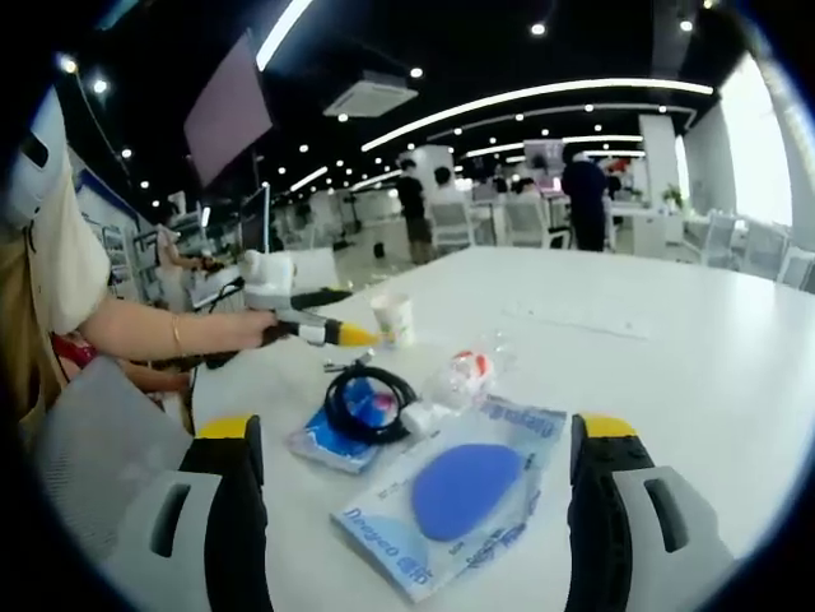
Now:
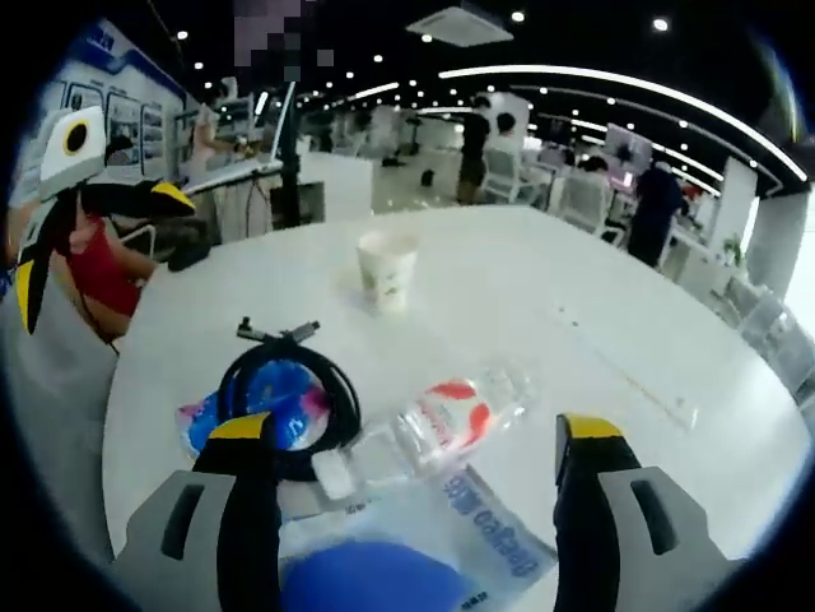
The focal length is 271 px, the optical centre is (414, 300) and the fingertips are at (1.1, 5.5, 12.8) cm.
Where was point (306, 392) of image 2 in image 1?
[375, 396]
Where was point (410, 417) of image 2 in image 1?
[446, 372]
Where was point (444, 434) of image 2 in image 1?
[466, 372]
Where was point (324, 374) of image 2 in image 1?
[386, 378]
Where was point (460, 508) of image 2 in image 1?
[494, 417]
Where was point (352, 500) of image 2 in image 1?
[432, 430]
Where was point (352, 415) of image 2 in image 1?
[410, 395]
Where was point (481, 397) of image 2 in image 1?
[478, 352]
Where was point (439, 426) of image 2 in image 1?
[462, 369]
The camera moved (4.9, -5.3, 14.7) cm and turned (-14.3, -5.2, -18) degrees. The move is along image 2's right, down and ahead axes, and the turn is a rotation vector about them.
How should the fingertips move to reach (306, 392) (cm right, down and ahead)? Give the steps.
Same point in image 1: (375, 396)
Lens distortion: too large to triangulate
Depth ≈ 20.6 cm
Right of the camera ≈ -9.1 cm
Down from the camera ≈ 7.7 cm
From the fingertips = (right, down, depth) − fingertips = (-9.1, 7.7, 20.6) − (1.1, 5.5, 12.8) = (-10.2, 2.2, 7.8) cm
Between the fingers? no
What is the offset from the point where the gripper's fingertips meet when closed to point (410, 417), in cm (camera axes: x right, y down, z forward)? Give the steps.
Same point in image 1: (446, 372)
Lens distortion: small
Without the rotation = (446, 372) rotated by (14.3, 5.2, 18) degrees = (456, 314)
Shift in y = 314 − 417 = -103 px
Pixels from centre = 314 − 300 = 14 px
Depth = (focal length × move down − pixels from centre × move ahead) / shift = (271 × (-5.3) − 14 × 14.7) / (-103) = (-1436.3 − 205.8) / (-103) = -1642.1 / (-103) = 15.9 cm
Right of the camera ≈ -0.2 cm
Down from the camera ≈ 7.4 cm
From the fingertips = (right, down, depth) − fingertips = (-0.2, 7.4, 15.9) − (1.1, 5.5, 12.8) = (-1.3, 1.9, 3.1) cm
Between the fingers? no
